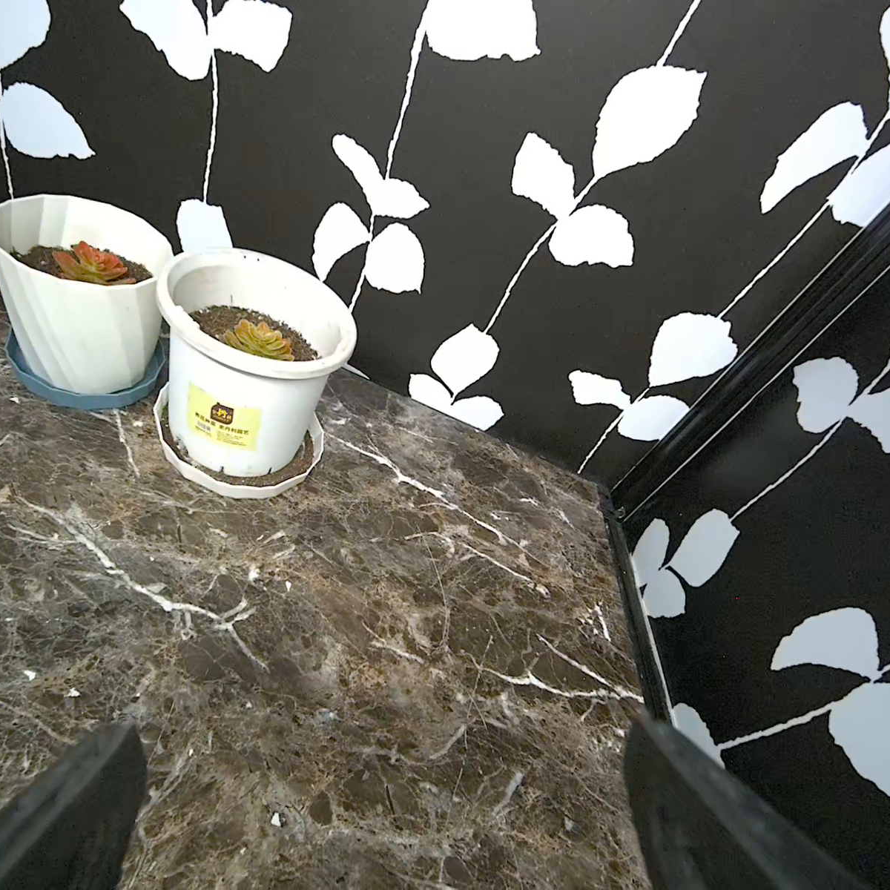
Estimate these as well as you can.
[INFO] forward distance from the fingertips along the tool axis to the round white pot at [243, 400] (cm): 32
[INFO] the round white pot at [243, 400] left-right offset from the jaws (cm; use signs: + is right): -11
